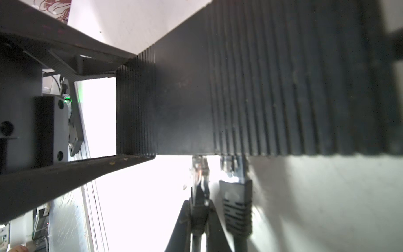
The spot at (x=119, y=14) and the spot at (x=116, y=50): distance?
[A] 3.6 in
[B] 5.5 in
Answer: [B]
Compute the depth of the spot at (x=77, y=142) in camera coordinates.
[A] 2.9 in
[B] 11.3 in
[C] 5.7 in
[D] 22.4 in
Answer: [B]
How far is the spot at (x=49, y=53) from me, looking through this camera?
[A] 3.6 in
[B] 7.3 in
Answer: [A]
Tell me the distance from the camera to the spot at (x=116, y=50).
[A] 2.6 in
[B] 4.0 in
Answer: [B]
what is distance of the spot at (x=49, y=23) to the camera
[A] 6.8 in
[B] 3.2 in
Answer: [B]
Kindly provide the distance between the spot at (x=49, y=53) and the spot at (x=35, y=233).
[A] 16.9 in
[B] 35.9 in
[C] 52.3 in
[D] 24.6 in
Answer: [B]
